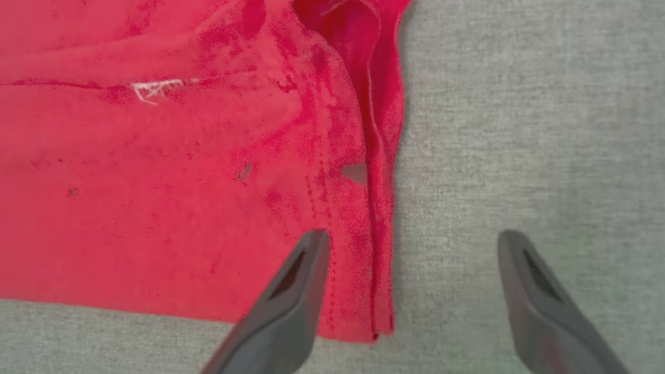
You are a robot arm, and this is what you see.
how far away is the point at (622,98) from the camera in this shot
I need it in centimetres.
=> Approx. 11.7 centimetres
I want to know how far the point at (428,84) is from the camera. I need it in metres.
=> Approx. 0.137 metres
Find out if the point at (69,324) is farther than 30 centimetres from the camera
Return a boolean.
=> False
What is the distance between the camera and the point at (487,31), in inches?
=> Approx. 5.2 inches
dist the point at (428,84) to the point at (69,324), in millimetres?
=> Approx. 163 millimetres
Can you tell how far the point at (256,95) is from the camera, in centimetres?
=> Approx. 15.0 centimetres
